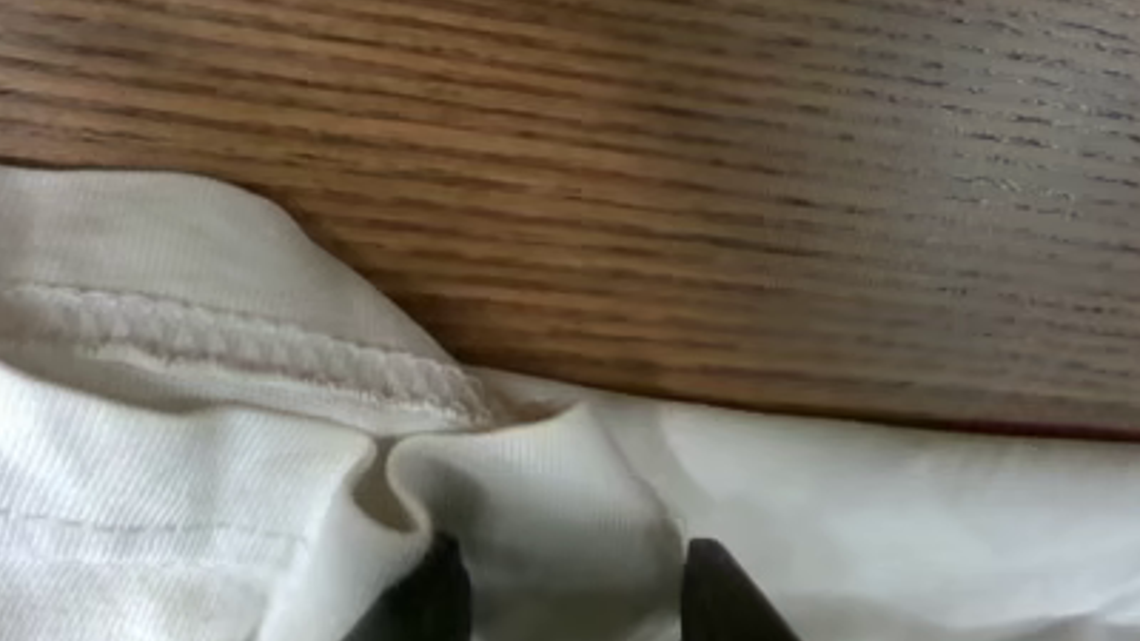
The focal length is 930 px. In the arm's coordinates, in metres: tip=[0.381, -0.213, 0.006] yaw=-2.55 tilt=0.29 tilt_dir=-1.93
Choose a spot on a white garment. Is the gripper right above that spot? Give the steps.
White garment: at (78, 443)
Spot straight below the gripper: (556, 539)
Offset right in the picture ≈ -0.047 m
Offset up in the picture ≈ 0.017 m
Picture right, in the arm's axes = (cos(yaw), sin(yaw)) = (cos(-2.55), sin(-2.55)) = (-0.830, -0.558)
Picture up, in the arm's axes = (-sin(yaw), cos(yaw)) = (0.558, -0.830)
Move = offset right · picture right + offset up · picture up = -0.047 · (-0.830, -0.558) + 0.017 · (0.558, -0.830) = (0.048, 0.012) m
New position = tip + move = (0.381, -0.213) + (0.048, 0.012) = (0.429, -0.201) m
Distance to move = √(0.048² + 0.012²) = 0.049 m
Lined up (within 0.02 m)? 0.049 ≥ 0.02, so no
